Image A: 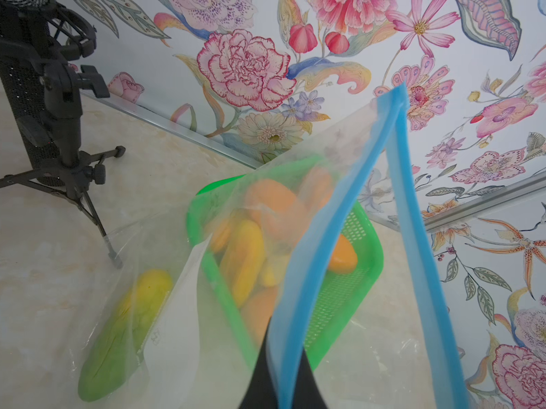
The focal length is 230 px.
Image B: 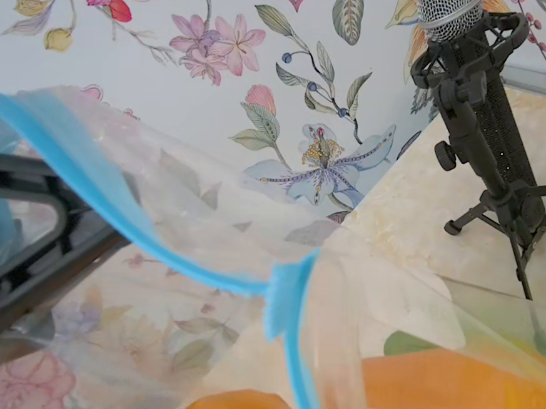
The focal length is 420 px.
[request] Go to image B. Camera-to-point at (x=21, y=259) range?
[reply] Its depth is about 4.7 inches.
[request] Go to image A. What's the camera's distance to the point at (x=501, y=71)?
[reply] Depth: 14.5 inches.
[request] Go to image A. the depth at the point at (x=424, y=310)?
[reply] The camera is 3.2 inches from the point at (x=424, y=310).
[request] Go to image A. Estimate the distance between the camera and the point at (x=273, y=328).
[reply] The point at (x=273, y=328) sits about 3.3 inches away.
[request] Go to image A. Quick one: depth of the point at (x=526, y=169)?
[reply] About 22.3 inches.
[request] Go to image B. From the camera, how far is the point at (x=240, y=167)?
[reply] Somewhere near 23.1 inches.
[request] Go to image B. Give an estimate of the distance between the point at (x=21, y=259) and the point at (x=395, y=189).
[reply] 19.1 inches or so.
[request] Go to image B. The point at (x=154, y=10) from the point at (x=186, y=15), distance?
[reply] It comes to 1.2 inches.
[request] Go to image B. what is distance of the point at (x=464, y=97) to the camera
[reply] I'd estimate 10.0 inches.
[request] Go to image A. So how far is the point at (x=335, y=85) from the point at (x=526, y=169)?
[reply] 23.2 inches or so.
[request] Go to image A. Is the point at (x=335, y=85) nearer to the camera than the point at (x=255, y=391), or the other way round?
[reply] That's the point at (x=255, y=391).
